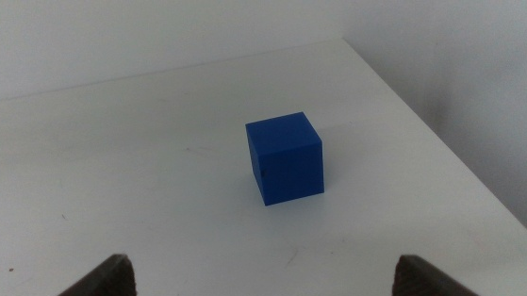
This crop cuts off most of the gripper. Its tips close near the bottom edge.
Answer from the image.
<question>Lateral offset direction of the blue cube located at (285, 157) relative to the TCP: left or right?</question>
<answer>Right</answer>
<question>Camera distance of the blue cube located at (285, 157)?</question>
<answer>0.323 meters</answer>
